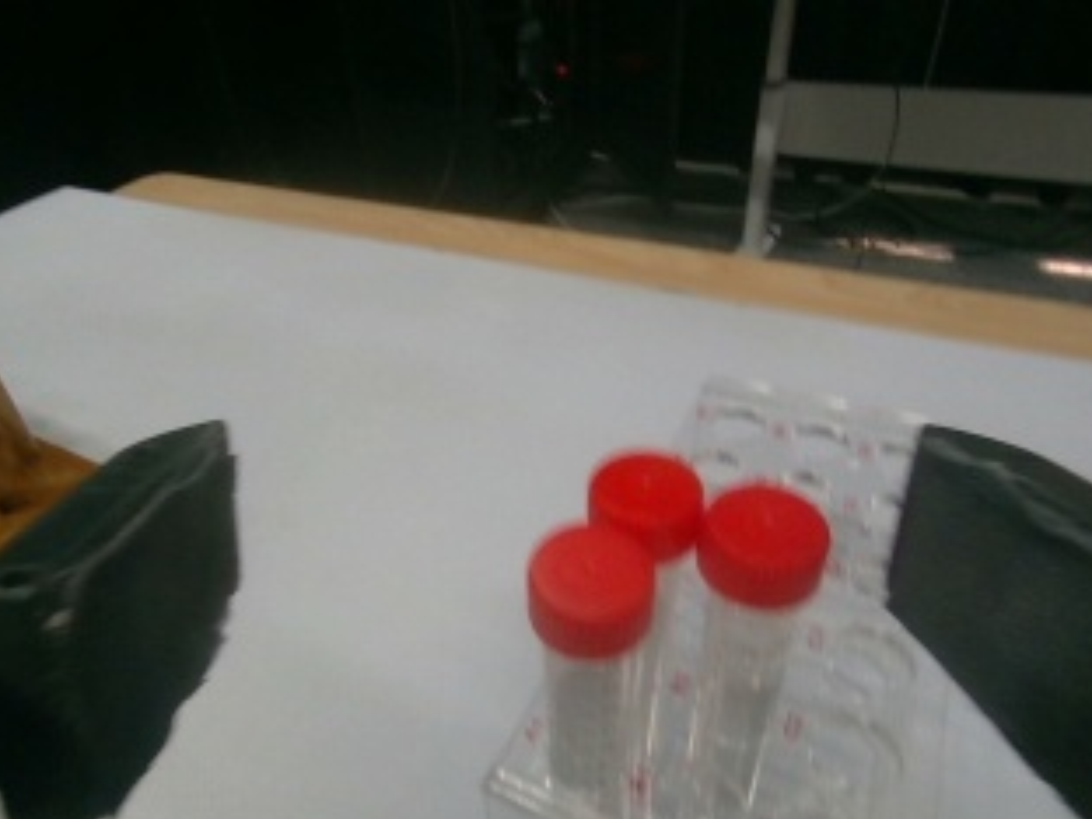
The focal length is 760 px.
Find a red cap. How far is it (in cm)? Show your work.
Pixel: (593, 579)
Opposite edges: (591, 526), (591, 656)
Size in pixels = 656 - 526 = 130 px
Actual size ~ 2.1 cm
Depth = focal length * actual size / size in pixels = 760 * 2.1 / 130 = 12.3 cm
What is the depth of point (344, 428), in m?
0.37
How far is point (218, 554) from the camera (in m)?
0.08
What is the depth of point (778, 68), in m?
1.50
